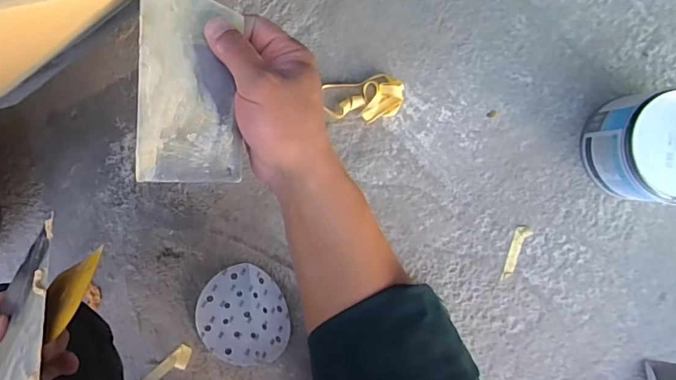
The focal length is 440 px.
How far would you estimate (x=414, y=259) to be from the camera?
2.180ft

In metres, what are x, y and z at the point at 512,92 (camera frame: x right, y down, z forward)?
(0.254, -0.145, 0.659)

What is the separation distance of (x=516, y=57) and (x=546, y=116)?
0.100 meters

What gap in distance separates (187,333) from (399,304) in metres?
0.439

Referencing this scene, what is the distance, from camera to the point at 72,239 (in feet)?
1.964

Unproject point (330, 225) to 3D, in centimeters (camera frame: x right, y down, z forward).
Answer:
(-0.6, 2.4, 30.3)

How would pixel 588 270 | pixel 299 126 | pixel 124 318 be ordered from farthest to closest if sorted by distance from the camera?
pixel 588 270 → pixel 124 318 → pixel 299 126

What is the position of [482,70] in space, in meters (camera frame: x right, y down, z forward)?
(0.209, -0.176, 0.650)

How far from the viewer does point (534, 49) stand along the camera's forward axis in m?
0.654

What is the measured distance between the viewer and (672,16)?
0.674m

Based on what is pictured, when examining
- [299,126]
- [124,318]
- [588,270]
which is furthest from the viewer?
[588,270]

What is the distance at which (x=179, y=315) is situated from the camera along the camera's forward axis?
0.630m

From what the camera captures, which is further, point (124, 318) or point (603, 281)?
point (603, 281)

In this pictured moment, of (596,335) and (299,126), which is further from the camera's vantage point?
(596,335)

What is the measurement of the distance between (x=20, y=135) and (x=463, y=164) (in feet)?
2.113

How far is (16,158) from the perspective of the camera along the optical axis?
1.912ft

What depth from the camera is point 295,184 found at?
30.5 cm

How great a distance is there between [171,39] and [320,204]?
0.154m

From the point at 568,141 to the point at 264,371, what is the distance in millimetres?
565

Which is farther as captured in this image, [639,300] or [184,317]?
[639,300]

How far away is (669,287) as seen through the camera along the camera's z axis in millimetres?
714

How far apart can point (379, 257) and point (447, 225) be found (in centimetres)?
37.7

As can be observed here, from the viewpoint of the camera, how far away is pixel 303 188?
30.2 cm
